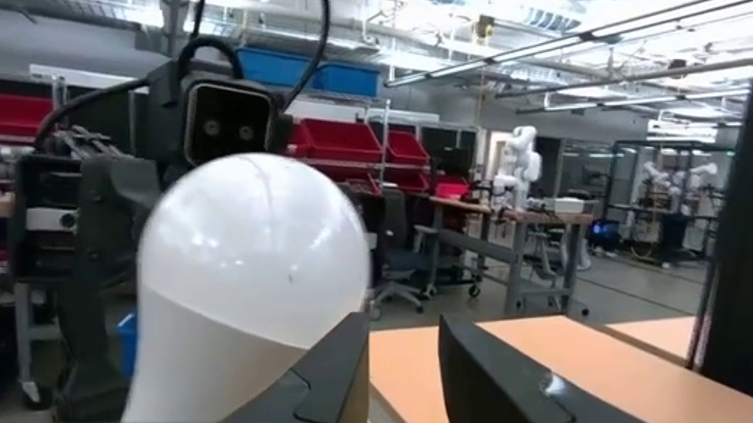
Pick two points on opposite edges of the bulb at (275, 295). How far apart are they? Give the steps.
Actual size: about 5.3 cm
Endpoints: (139, 282), (362, 304)
Size in pixels = sqrt((362 - 139)^2 + (304 - 282)^2) = 224 px
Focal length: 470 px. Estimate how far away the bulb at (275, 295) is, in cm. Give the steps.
Distance = focal length * actual size / size in pixels = 470 * 5.3 / 224 = 11.1 cm
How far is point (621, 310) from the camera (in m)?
4.201
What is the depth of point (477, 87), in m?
5.391
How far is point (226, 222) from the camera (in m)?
0.105
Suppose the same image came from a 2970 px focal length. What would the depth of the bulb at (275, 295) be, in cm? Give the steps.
Distance = focal length * actual size / size in pixels = 2970 * 5.3 / 224 = 70.3 cm
